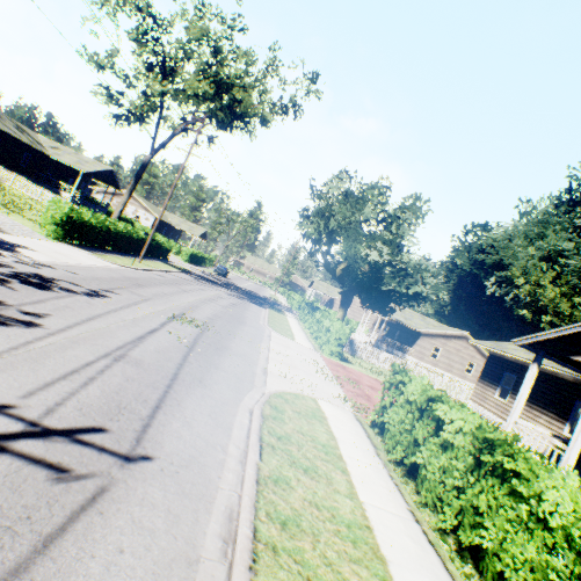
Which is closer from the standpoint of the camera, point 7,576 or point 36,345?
point 7,576

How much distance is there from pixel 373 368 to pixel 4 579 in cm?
2559

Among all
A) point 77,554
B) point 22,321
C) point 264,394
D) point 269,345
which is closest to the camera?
point 77,554

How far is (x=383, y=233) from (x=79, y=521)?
84.5 ft

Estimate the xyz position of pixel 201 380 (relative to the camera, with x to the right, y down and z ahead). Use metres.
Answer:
(-2.15, 2.22, 9.29)

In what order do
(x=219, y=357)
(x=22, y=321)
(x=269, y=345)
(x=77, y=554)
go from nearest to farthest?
(x=77, y=554) < (x=22, y=321) < (x=219, y=357) < (x=269, y=345)

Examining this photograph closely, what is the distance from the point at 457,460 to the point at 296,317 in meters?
34.5

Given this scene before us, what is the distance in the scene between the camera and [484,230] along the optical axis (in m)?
59.0

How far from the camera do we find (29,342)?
7.49 meters

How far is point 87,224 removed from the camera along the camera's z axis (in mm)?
23539

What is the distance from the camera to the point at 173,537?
13.8 ft

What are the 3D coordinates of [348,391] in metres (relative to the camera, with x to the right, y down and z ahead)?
(2.45, 4.22, 15.37)

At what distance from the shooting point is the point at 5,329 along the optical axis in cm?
760

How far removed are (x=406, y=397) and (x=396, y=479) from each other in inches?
88.1

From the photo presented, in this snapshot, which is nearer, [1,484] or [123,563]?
[123,563]

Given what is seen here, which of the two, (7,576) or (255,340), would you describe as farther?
(255,340)

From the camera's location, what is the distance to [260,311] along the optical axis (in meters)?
32.2

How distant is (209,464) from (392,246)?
2402 centimetres

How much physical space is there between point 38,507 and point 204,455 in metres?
2.51

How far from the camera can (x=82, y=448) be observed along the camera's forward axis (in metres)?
5.05

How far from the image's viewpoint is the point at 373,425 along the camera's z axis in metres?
12.0

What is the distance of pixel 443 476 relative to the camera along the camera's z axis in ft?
23.8

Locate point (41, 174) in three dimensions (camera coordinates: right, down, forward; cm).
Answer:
(-3127, -1460, 4896)
